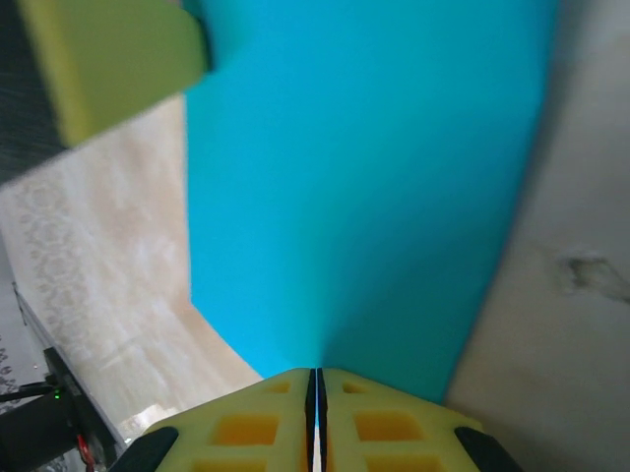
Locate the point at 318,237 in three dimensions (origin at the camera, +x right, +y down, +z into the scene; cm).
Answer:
(0.1, -0.1, 8.7)

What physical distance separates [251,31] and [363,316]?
0.218ft

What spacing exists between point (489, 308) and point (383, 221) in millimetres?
24

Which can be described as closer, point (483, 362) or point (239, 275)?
point (483, 362)

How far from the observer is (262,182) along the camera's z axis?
9.6cm

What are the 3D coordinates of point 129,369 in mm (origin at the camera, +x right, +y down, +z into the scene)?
(-113, 79, 234)

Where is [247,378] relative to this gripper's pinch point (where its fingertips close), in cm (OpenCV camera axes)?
(-2.3, 1.1, 3.6)

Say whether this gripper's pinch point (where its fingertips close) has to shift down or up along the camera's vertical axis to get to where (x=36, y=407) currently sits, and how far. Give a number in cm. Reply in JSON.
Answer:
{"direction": "down", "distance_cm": 12.8}

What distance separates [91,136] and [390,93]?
58 millimetres

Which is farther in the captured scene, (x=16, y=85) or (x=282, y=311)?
(x=282, y=311)

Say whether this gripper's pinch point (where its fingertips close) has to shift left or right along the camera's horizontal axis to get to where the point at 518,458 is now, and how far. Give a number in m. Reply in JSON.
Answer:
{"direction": "right", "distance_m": 0.034}

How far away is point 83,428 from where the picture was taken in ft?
1.219

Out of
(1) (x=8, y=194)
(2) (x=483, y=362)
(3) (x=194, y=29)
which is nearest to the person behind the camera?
(2) (x=483, y=362)

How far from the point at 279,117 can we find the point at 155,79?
0.093 ft

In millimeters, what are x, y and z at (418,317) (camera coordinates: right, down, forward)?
(20, 15, 73)

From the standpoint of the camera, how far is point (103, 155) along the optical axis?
0.173 m

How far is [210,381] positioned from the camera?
15.1 cm

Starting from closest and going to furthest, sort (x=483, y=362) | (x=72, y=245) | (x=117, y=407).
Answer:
(x=483, y=362)
(x=72, y=245)
(x=117, y=407)

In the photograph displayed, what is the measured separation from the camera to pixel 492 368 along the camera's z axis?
65 millimetres

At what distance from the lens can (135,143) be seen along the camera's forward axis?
14.5cm

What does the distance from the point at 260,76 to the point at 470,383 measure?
0.076m

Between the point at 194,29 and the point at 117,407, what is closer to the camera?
the point at 194,29

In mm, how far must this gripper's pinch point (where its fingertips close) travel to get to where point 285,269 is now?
29

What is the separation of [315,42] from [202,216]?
0.222 ft

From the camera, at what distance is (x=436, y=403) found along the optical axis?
0.245 feet

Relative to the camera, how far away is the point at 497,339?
63 mm

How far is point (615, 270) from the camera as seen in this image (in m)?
0.050
